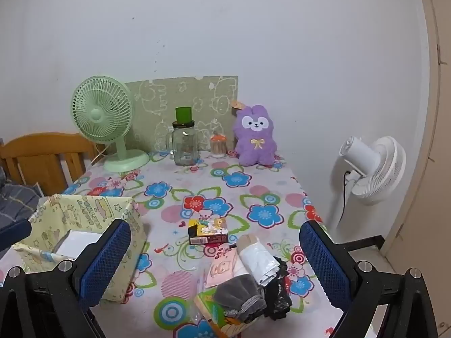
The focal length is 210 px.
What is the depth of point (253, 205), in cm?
47.1
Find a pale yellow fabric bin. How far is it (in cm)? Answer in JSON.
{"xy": [61, 214], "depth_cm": 33.5}
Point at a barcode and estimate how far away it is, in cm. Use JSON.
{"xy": [203, 240], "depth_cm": 35.5}
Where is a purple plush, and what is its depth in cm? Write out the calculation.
Location: (252, 128)
Endpoints: (237, 137), (272, 134)
Apparent span = √((272 − 237)² + (137 − 134)²) = 35 px
Real span ≈ 11.7 cm
Distance from the camera = focal length × real span ÷ apparent span = 210 × 11.7 ÷ 35 = 70.2 cm
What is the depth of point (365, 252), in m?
1.031
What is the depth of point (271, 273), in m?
0.227
